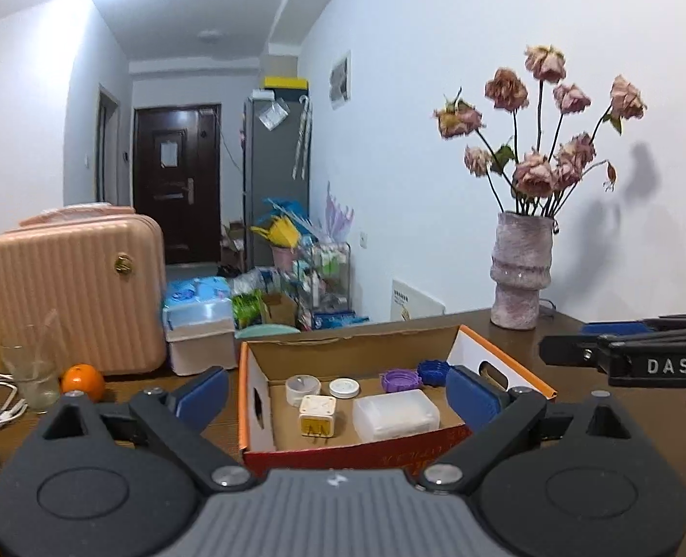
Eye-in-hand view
Comparing the cardboard box located at (350, 454) with the translucent plastic case located at (396, 413), the nearer to the camera is the cardboard box.
Comparing the surface at (280, 179) with the surface at (418, 78), the nearer to the camera is the surface at (418, 78).
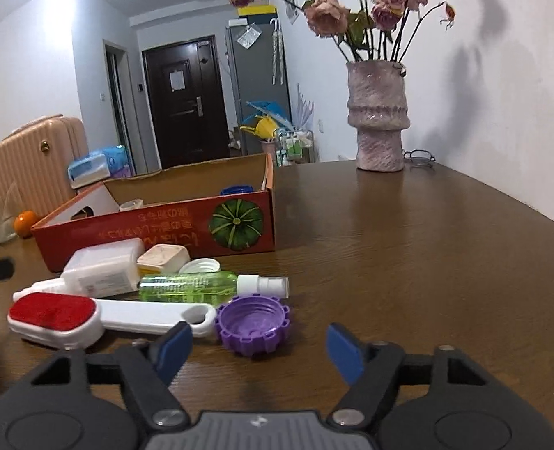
Comparing the green spray bottle located at (194, 286) with the table located at (424, 255), the nearer to the camera is the green spray bottle.
Comparing the lint brush located at (54, 315) with the white translucent case located at (101, 269), the nearer to the camera is the lint brush.
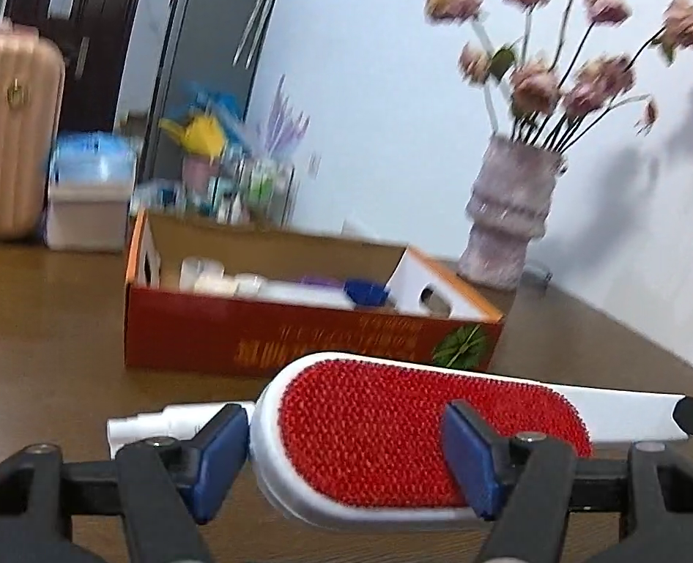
Comparing the red cardboard box located at (278, 335) with the white spray bottle located at (165, 423), the nearer to the camera is the white spray bottle.
Comparing the surface at (303, 182) with the tissue box located at (88, 203), the nearer to the camera is the tissue box located at (88, 203).
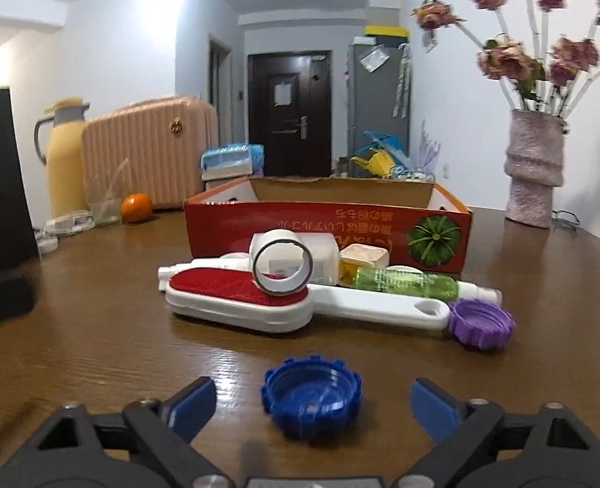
Comparing the red box located at (327, 225) with the surface at (570, 227), the nearer to the camera is the red box located at (327, 225).
Comparing the surface at (195, 136) with the surface at (319, 242), the nearer to the camera is the surface at (319, 242).
